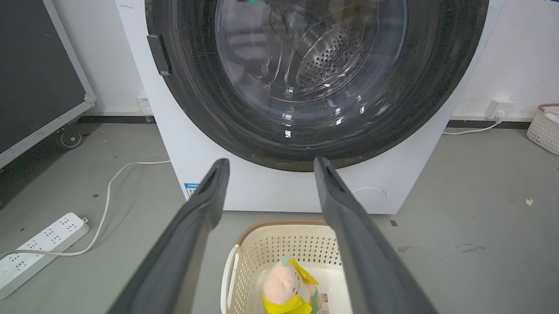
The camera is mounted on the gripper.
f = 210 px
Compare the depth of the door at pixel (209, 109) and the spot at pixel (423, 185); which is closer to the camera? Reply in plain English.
Out of the door at pixel (209, 109) and the spot at pixel (423, 185), closest to the camera is the door at pixel (209, 109).
